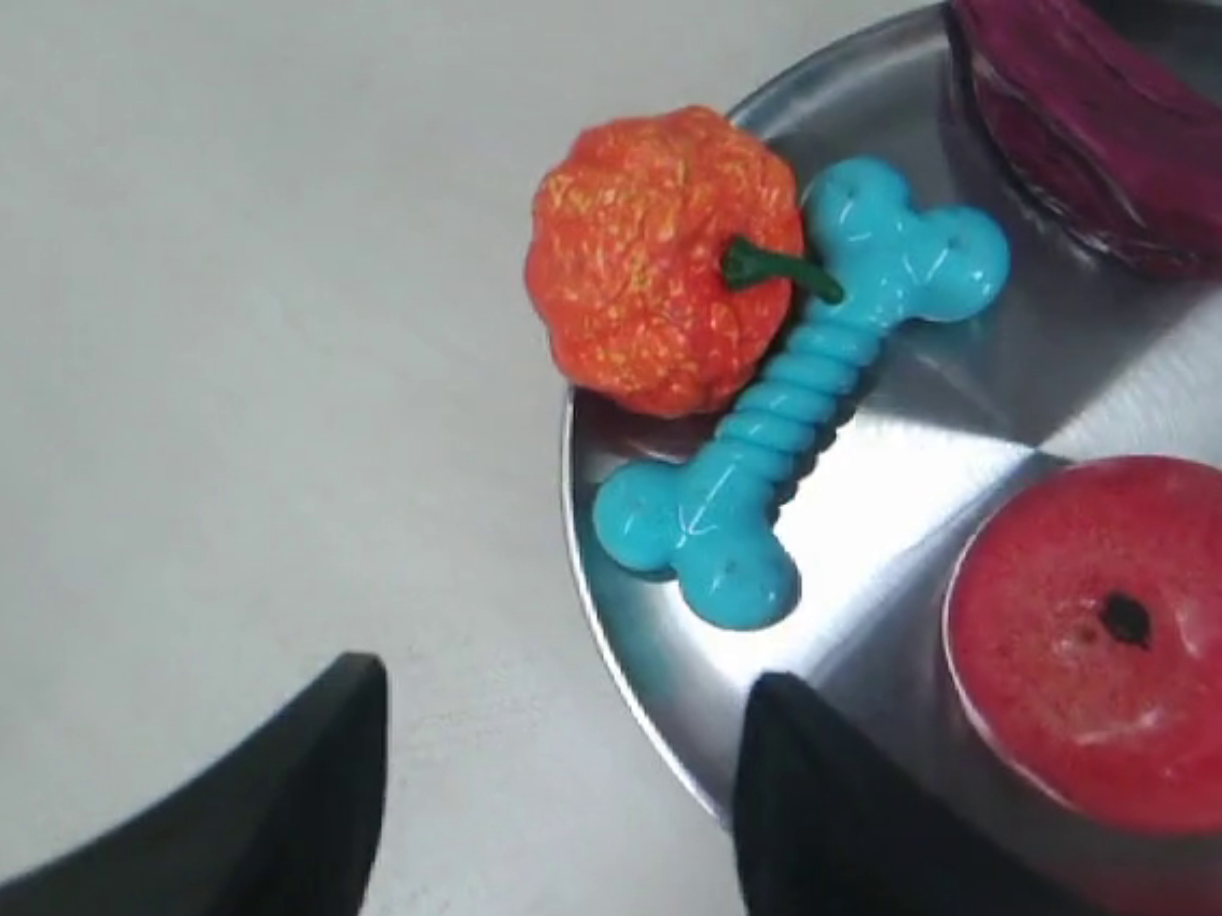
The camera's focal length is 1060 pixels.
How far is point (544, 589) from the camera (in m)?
0.318
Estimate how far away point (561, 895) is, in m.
0.302
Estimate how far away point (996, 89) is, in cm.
27.8
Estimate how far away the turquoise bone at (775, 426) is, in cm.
27.3
